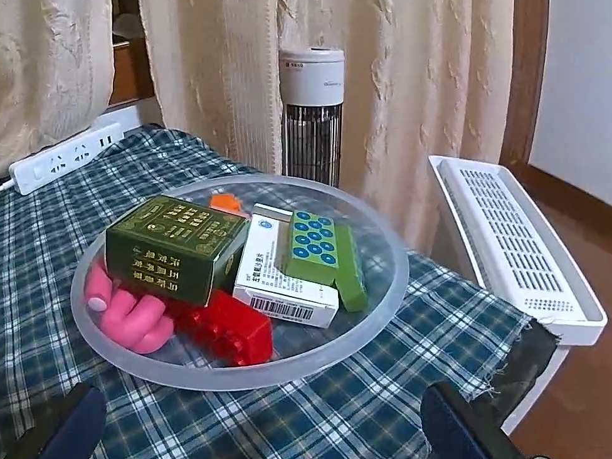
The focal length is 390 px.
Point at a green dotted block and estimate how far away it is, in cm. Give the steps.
Position in the image: (310, 258)
Edges: (288, 243), (337, 251)
Size in pixels = sqrt((337 - 288)^2 + (251 - 243)^2) = 50 px
Actual size ≈ 3.2 cm
Distance from the camera = focal length * actual size / size in pixels = 390 * 3.2 / 50 = 25.0 cm
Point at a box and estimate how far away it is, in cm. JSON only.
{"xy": [170, 246], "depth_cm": 19.7}
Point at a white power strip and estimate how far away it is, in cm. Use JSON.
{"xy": [38, 170], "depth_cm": 46.0}
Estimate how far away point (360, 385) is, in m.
0.203
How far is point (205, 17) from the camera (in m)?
0.519
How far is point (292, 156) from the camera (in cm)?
68.7
